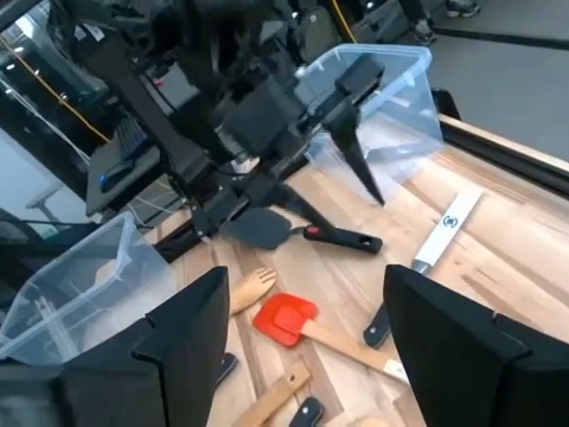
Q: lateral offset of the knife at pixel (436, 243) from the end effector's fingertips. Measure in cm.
18.1 centimeters to the right

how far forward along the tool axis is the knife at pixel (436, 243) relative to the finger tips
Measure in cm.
approximately 32.1 centimeters

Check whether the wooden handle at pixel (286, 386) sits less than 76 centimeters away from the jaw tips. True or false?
true

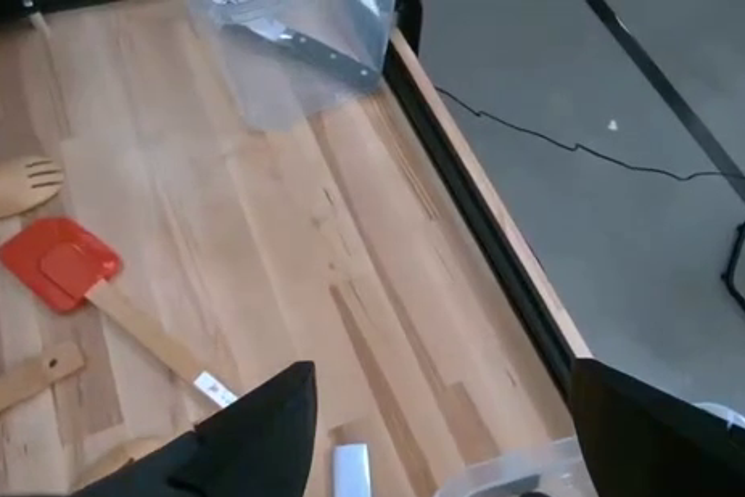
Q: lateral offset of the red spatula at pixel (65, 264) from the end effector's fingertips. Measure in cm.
28.7 centimeters to the left

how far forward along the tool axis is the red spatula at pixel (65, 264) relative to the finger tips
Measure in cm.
approximately 30.7 centimeters

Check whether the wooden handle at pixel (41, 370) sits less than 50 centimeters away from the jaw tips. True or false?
true

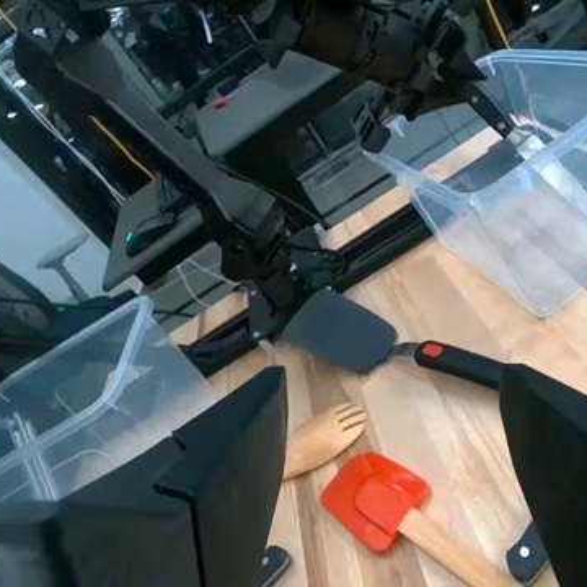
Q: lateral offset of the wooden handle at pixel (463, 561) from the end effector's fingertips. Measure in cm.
6.2 centimeters to the right

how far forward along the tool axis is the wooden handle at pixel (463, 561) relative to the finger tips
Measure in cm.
approximately 16.3 centimeters

